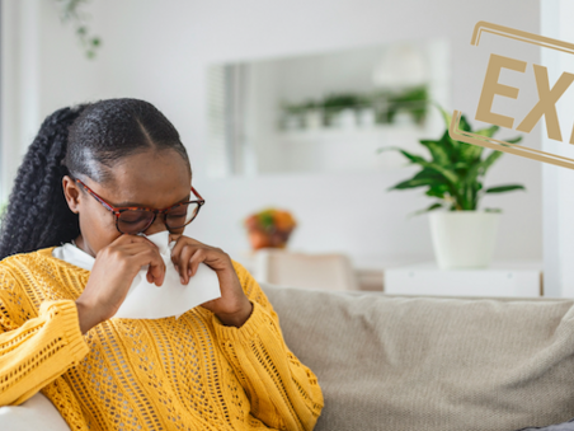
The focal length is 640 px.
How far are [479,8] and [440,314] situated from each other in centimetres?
224

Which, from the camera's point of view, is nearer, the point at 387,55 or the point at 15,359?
the point at 15,359

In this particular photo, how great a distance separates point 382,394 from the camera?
3.86ft

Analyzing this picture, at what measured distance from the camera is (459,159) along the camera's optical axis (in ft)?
6.11

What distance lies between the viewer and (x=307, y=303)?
4.48ft

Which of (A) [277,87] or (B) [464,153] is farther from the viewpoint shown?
(A) [277,87]

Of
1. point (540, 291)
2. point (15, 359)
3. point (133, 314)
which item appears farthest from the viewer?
point (540, 291)

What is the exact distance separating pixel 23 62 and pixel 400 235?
2.17m

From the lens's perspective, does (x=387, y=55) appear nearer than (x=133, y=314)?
No

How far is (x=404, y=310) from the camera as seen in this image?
1.31 m

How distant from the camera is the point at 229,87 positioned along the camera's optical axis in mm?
3633

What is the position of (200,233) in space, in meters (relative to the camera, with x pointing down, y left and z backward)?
(0.10, 0.51, -3.73)

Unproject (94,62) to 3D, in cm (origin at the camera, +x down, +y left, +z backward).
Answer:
(-89, 112, -373)

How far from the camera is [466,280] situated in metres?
1.82

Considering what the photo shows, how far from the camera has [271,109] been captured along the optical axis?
355cm

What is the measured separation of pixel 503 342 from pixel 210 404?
22.5 inches

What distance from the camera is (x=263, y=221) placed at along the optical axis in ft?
10.2

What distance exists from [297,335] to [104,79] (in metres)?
2.91

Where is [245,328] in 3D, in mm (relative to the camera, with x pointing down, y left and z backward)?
(181, 66, -1034)

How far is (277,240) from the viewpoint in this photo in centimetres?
312

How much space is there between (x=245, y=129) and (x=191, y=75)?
0.46 m

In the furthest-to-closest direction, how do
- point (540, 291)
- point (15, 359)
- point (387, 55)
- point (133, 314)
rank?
point (387, 55), point (540, 291), point (133, 314), point (15, 359)

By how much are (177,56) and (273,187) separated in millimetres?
972
